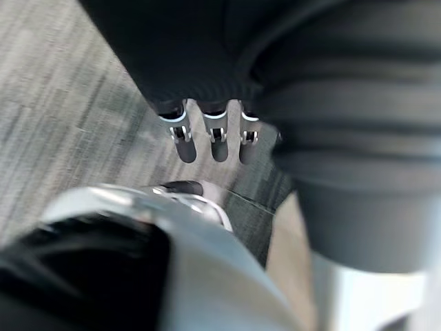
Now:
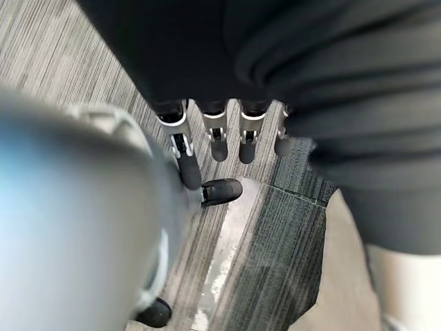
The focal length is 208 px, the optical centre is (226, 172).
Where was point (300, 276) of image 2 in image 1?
hidden
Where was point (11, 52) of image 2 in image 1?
out of view
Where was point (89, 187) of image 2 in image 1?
moved
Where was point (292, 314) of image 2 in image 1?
hidden
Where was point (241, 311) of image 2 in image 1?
hidden
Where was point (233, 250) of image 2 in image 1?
hidden
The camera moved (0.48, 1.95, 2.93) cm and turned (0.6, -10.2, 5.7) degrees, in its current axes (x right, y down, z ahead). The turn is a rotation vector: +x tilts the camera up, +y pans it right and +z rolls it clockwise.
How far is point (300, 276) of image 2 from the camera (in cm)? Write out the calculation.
Match in image 1: hidden, so can't triangulate
Estimated depth ≈ 55.4 cm
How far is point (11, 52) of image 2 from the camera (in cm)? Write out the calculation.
Match in image 1: out of view, so can't triangulate
Estimated depth ≈ 65.7 cm
